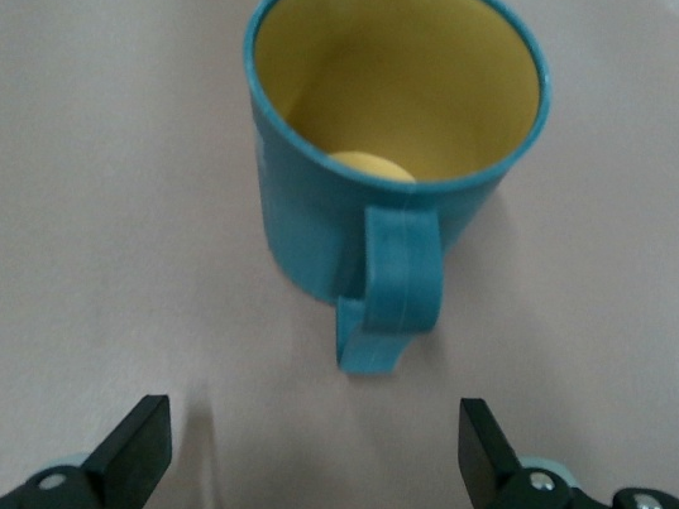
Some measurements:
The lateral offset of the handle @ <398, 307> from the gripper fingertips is 2.2 centimeters right.
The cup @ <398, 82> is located 11.8 centimeters from the end effector's fingertips.
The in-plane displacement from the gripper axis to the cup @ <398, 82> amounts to 2.9 centimeters right and 11.1 centimeters up.
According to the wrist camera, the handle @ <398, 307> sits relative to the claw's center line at 4.7 centimeters up.
